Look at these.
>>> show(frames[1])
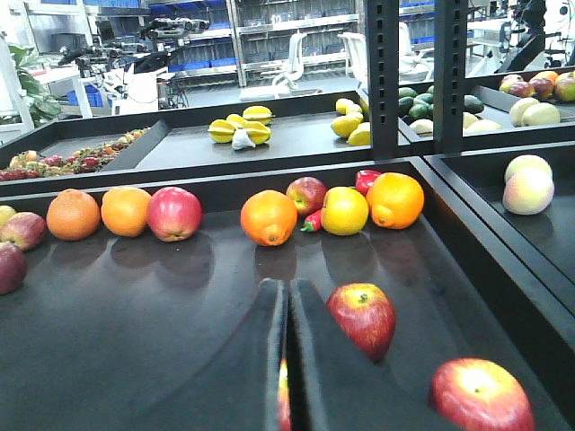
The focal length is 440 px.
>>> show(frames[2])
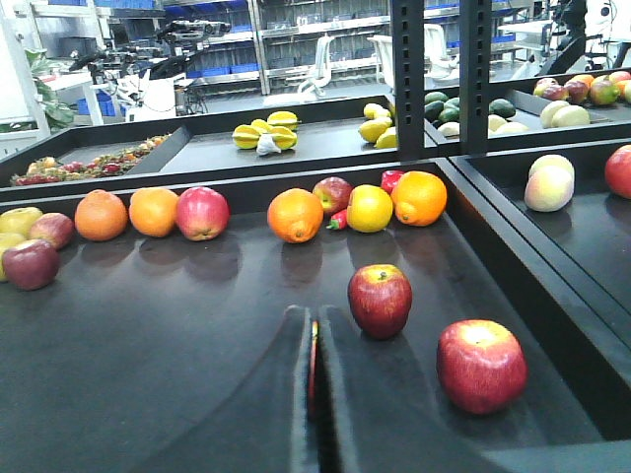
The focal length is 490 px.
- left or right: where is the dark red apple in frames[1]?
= left
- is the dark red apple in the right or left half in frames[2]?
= left
